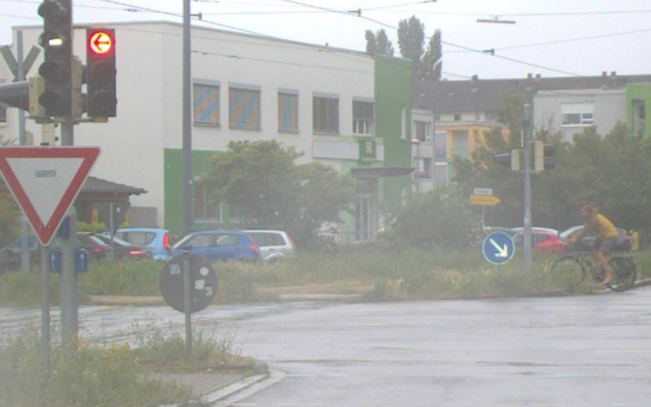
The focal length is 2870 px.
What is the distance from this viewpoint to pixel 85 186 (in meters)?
21.2

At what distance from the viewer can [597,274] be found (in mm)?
54775

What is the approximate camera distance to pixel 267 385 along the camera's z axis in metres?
26.2

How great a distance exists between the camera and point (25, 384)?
19113mm

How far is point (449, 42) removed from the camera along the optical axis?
69.2ft

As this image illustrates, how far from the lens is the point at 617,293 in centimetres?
5506

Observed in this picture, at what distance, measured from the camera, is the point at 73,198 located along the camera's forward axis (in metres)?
21.2

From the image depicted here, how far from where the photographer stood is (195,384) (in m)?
23.5
